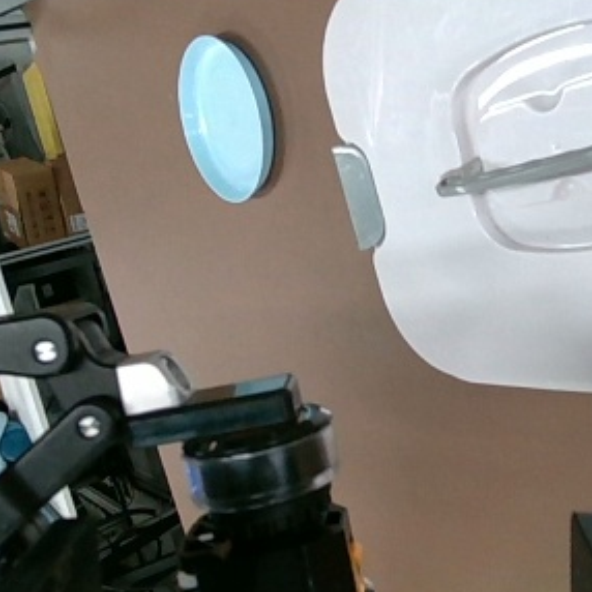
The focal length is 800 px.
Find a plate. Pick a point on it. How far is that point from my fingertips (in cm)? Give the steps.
Where the fingertips would meet: at (335, 528), depth ~ 16.4 cm
Plate: at (224, 98), depth ~ 88.0 cm
Forward = object depth - fingertip depth = 88.0 - 16.4 = 71.6 cm
Right of the fingertips ~ -16.8 cm
Down from the fingertips ~ -21.2 cm
Straight-line distance = sqrt(forward**2 + right**2 + down**2) = sqrt(71.6**2 + (-16.8)**2 + (-21.2)**2) = 76.5 cm
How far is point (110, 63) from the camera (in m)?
1.150
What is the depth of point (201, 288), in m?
1.105
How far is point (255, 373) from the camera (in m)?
1.037
